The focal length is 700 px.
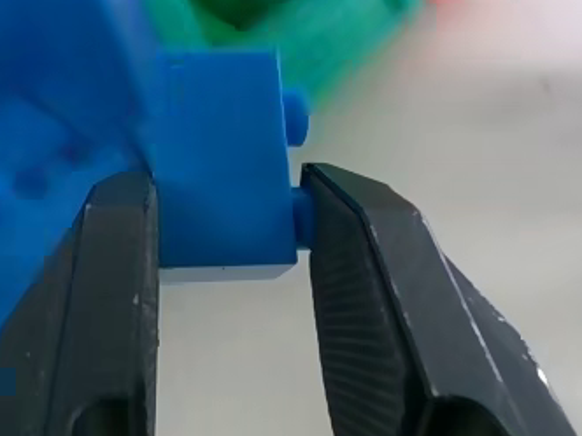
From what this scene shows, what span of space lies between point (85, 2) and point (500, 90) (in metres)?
0.17

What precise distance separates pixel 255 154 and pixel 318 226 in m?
0.01

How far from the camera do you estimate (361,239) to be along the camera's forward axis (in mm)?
76

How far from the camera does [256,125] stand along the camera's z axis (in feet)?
0.32

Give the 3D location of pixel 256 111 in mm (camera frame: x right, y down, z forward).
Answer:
(-5, -15, 99)

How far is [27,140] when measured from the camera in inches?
6.14

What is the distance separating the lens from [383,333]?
0.07 m

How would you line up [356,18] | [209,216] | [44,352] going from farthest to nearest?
[356,18] → [209,216] → [44,352]

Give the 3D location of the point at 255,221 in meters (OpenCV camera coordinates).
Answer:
(-0.005, 0.000, 0.094)

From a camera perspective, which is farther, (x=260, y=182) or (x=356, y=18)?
(x=356, y=18)

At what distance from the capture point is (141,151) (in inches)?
5.50

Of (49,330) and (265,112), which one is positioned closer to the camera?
(49,330)

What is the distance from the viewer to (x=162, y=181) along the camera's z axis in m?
0.09

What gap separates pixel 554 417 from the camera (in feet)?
0.21

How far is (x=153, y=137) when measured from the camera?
0.10m

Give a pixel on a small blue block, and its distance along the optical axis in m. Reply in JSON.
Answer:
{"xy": [223, 186], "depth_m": 0.095}
